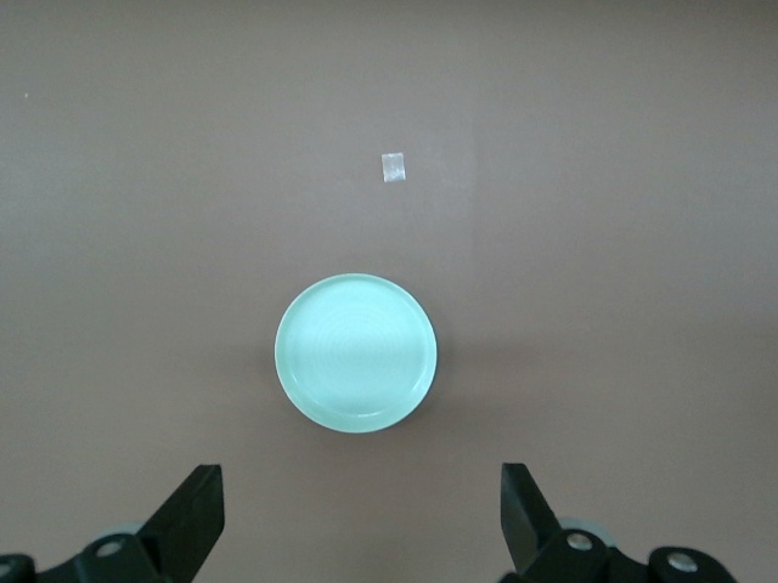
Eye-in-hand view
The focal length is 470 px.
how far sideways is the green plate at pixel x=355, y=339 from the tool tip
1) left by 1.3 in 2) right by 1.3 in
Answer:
1
